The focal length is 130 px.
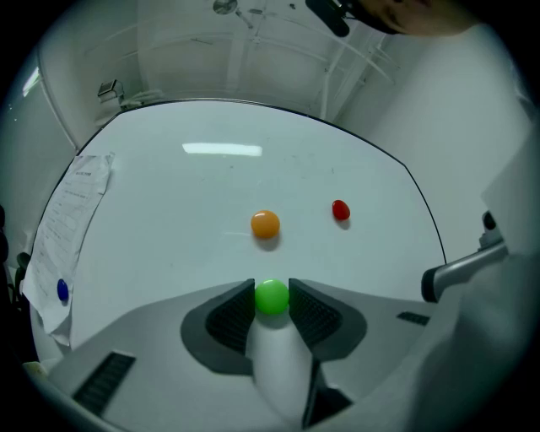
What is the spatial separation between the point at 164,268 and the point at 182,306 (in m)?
0.038

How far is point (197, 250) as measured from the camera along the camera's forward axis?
0.106 m

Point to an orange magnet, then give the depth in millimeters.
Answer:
(265, 224), 122 millimeters

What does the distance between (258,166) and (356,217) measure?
0.159 metres

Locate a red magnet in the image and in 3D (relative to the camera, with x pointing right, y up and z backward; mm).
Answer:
(340, 209), at (93, 9, -154)

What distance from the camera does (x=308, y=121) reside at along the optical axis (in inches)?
11.35

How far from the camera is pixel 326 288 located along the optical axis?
4.84 inches

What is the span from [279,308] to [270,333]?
2.4cm

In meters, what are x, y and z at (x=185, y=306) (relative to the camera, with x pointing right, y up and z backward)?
(-0.075, -0.081, -0.087)

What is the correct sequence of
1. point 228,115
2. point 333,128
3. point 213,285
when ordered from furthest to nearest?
point 333,128 > point 228,115 > point 213,285

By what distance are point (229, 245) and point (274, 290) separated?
0.188 ft

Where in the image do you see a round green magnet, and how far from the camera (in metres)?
(272, 295), 0.098 metres

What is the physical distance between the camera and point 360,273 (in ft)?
0.424

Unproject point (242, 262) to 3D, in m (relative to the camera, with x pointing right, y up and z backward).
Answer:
(-0.025, -0.042, -0.110)

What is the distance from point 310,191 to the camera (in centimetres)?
16.8

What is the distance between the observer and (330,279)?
0.119m

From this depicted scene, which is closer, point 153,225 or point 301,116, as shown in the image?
point 153,225

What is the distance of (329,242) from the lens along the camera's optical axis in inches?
5.46

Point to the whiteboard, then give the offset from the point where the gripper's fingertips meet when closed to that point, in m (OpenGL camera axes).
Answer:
(211, 193), offset (-0.073, 0.079, -0.024)

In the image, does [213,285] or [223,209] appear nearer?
[213,285]

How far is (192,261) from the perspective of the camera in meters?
0.100
